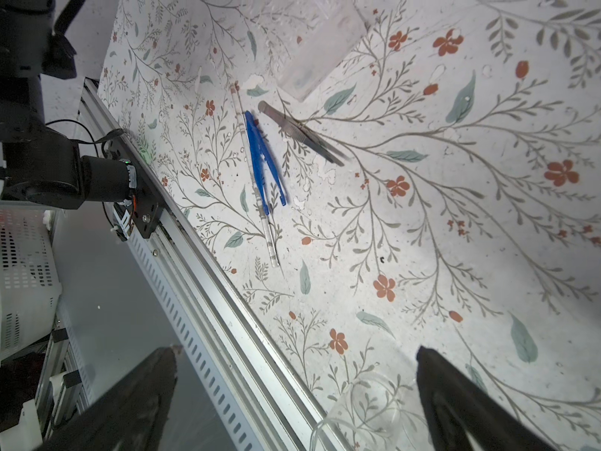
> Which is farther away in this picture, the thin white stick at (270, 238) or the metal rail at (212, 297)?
The metal rail.
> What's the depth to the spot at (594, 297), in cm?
About 14.0 centimetres.
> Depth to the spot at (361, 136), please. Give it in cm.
About 20.7 centimetres.
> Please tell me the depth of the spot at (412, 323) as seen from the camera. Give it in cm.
About 18.9 centimetres.
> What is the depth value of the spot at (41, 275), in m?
About 0.609 metres.
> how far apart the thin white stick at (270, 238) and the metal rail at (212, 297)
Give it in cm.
About 11.9 centimetres.
